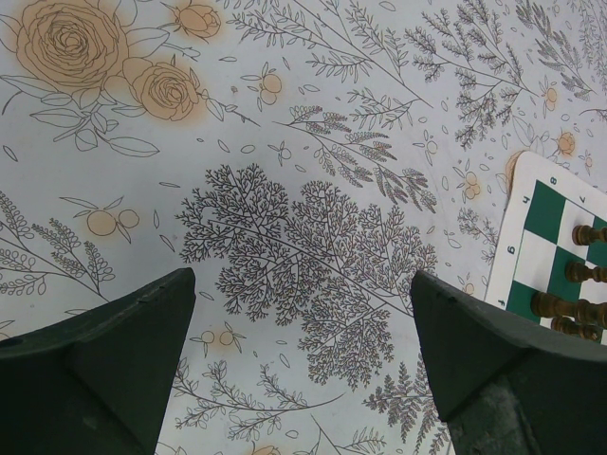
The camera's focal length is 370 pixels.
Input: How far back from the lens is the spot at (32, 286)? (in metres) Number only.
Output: 0.150
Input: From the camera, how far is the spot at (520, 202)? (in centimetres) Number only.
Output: 25.7
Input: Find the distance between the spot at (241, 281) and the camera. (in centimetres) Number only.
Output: 18.2
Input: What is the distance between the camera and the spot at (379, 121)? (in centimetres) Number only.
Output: 21.5
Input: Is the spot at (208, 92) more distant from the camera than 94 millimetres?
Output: yes
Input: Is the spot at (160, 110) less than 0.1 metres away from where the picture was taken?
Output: no
